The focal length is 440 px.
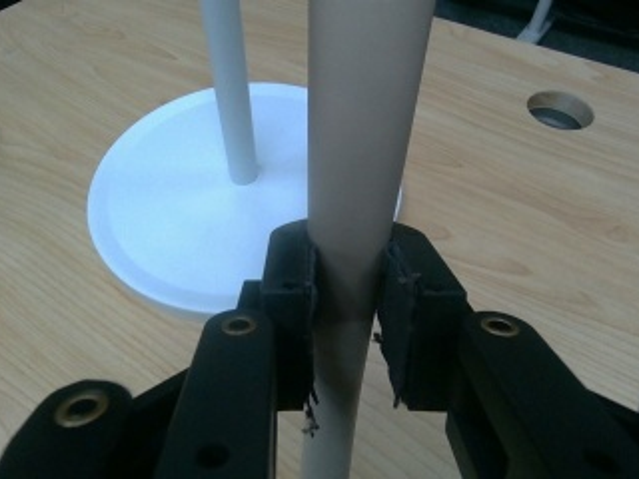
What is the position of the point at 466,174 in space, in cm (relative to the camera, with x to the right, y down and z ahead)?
(10.3, -4.6, 31.1)

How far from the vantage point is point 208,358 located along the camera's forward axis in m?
0.063

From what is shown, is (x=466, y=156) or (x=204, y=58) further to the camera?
(x=204, y=58)

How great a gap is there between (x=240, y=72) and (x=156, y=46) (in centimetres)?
23.2

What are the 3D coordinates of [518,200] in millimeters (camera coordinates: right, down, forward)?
(133, -26, 297)

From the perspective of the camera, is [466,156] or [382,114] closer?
[382,114]

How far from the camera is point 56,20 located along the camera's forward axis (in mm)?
441

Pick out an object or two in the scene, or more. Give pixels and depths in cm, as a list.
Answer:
- spatula (362,128): 7.0 cm
- tall pole (230,90): 23.9 cm

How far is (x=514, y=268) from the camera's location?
0.869 feet

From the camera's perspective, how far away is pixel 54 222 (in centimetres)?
28.3

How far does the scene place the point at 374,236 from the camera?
8.5 centimetres

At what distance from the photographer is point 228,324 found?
71mm

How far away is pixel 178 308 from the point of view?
23.8 cm

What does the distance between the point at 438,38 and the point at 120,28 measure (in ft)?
1.041

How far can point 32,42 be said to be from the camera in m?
0.418

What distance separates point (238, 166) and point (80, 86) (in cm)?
20.3

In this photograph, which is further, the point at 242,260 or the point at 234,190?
the point at 234,190
